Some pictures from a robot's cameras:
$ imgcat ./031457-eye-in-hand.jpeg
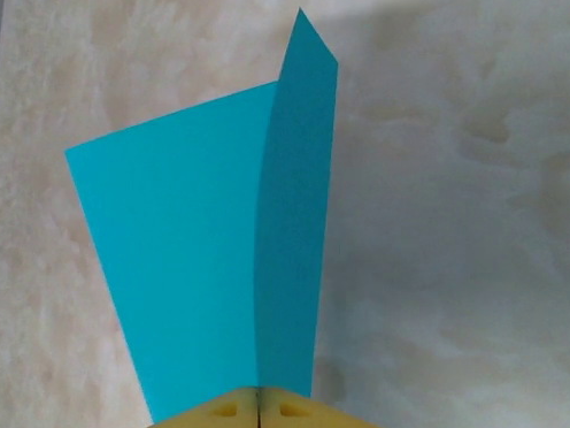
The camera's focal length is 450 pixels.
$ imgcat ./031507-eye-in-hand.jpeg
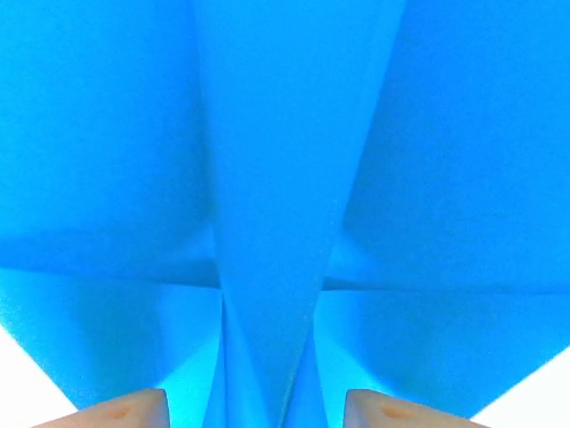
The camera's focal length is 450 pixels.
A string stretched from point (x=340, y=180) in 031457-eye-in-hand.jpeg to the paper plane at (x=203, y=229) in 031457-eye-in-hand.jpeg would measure 6.6 centimetres.
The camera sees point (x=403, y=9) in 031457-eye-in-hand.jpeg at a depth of 16.1 centimetres.
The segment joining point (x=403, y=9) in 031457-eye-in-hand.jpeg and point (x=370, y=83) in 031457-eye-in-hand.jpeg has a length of 2.6 centimetres.
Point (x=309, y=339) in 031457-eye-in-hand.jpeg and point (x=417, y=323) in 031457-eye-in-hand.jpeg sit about 3.6 centimetres from each other.
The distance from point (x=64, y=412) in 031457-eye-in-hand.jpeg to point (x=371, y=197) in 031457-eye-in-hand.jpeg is 27.9 centimetres.
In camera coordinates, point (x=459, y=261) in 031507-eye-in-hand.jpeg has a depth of 8.8 centimetres.
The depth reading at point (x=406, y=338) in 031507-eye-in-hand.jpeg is 9.1 centimetres.
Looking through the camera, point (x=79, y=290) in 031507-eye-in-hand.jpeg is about 8.1 centimetres away.
